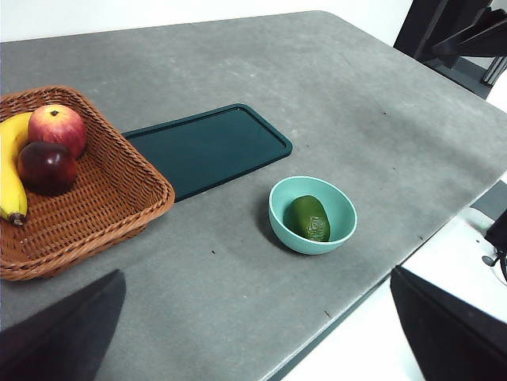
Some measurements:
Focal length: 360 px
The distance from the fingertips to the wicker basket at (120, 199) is 15.7 inches.
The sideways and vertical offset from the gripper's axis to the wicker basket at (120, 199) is 7.3 inches to the left and 4.2 inches down.
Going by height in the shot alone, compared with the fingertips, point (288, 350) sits lower.
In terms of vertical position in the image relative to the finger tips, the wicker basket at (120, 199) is further up.
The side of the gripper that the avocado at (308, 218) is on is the right.
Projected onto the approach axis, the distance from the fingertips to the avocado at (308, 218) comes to 12.9 inches.
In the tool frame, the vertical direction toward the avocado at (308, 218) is down.
